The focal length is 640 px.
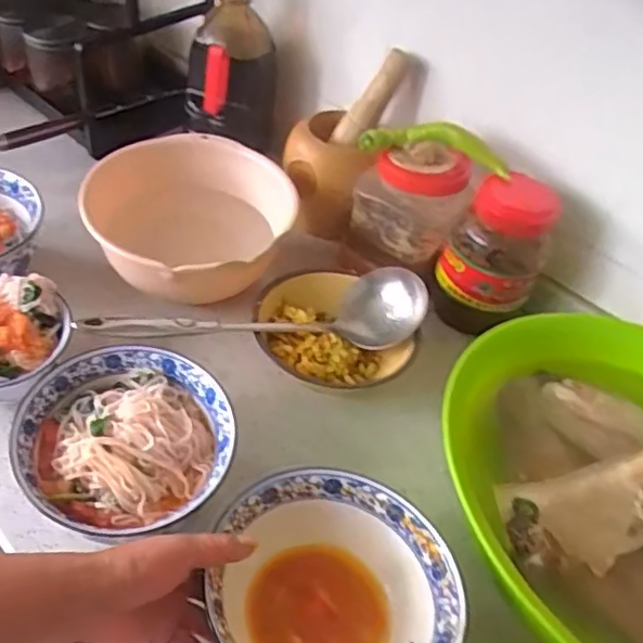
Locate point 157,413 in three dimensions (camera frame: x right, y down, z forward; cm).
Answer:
(-13.1, 7.4, 49.7)

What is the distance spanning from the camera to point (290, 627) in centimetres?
46.2

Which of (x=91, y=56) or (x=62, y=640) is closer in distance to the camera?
(x=62, y=640)

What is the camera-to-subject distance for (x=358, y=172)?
73.2 centimetres

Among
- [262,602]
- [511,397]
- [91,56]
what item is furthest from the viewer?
[91,56]

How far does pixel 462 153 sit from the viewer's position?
67.3 centimetres

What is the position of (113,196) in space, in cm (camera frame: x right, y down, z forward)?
(-23.4, -13.9, 70.3)

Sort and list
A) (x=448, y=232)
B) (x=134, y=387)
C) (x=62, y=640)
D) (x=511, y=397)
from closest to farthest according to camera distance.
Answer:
(x=62, y=640)
(x=134, y=387)
(x=511, y=397)
(x=448, y=232)

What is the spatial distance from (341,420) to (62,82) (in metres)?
0.62

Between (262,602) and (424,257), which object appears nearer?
(262,602)

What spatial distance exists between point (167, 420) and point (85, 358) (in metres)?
0.09

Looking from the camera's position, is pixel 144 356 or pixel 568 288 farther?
pixel 568 288

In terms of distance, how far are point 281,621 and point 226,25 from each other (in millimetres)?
668

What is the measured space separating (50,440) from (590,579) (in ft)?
1.36

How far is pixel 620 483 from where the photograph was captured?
1.775 feet

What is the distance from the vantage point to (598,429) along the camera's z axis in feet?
1.93

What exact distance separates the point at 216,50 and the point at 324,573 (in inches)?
23.19

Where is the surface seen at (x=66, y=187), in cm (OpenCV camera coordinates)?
(-32.8, -17.2, 79.9)

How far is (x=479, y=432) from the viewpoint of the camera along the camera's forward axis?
1.892 ft

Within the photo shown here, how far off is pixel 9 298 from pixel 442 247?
0.44 metres

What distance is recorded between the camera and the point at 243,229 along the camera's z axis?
747 mm

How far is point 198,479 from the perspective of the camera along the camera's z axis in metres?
0.49

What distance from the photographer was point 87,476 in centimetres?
46.1
